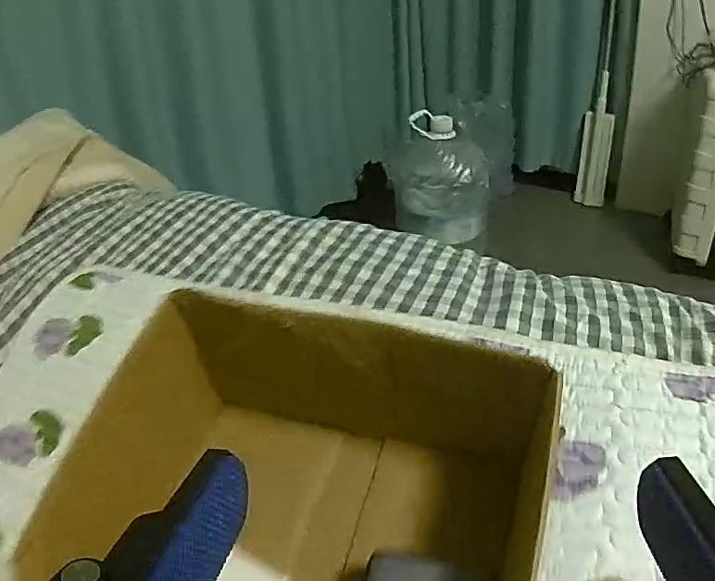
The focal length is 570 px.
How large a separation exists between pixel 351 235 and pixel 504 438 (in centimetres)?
27.9

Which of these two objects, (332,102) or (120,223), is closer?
(120,223)

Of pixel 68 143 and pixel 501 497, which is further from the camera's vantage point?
pixel 68 143

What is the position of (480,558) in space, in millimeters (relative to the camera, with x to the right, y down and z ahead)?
(65, 150, 287)

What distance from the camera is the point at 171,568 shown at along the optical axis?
8.1 cm

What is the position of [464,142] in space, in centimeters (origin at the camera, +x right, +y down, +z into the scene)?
(30.2, -42.9, 159.1)

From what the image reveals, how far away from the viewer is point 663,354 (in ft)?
1.211

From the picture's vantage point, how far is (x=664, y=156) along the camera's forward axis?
6.330 feet

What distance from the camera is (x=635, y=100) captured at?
74.39 inches

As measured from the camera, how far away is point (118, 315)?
45.9 cm

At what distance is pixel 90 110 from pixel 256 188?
63.8 cm

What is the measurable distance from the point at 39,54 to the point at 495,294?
1.064 m

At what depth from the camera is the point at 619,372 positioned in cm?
36.1

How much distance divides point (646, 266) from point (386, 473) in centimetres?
173.6

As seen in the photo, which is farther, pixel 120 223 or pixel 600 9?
pixel 600 9

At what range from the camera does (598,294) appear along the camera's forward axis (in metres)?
0.433

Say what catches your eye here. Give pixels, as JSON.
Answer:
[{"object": "water jug", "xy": [440, 181]}, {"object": "open cardboard box", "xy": [520, 513]}]

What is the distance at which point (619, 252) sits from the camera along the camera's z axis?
6.119 ft
